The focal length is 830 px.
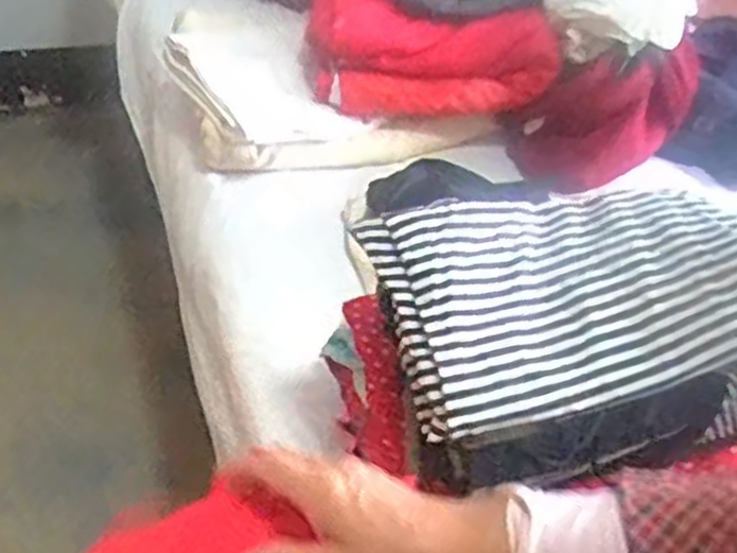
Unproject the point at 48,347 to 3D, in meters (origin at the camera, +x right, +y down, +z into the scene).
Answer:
(-0.531, 0.118, 1.336)

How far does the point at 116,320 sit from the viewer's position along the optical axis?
141.4cm

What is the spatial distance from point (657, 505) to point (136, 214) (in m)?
1.40

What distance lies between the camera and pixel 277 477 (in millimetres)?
437

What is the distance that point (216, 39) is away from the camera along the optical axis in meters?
1.06

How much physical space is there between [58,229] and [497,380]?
130.8 centimetres

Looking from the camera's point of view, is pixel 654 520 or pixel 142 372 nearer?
pixel 654 520

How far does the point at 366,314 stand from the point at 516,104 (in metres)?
0.44

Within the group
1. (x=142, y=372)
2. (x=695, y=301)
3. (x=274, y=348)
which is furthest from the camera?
(x=142, y=372)

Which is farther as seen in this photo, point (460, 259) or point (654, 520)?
point (460, 259)

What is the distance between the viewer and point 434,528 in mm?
407

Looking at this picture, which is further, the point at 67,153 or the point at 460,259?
the point at 67,153

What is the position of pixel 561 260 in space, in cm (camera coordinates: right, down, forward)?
(12.4, -1.0, 54.2)

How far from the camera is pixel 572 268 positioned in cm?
53.8

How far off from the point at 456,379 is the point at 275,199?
46.3cm

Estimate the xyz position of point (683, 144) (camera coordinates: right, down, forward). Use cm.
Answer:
(39.9, -16.7, 107.9)

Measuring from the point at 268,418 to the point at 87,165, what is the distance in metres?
1.26

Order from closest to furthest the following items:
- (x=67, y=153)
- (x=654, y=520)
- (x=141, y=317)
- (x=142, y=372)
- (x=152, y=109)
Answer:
1. (x=654, y=520)
2. (x=152, y=109)
3. (x=142, y=372)
4. (x=141, y=317)
5. (x=67, y=153)

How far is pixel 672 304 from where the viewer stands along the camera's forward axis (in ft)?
1.69

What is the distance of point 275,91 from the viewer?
104.8 centimetres

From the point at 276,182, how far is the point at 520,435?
1.648 feet

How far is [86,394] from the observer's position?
124.7cm

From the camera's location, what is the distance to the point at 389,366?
565 mm
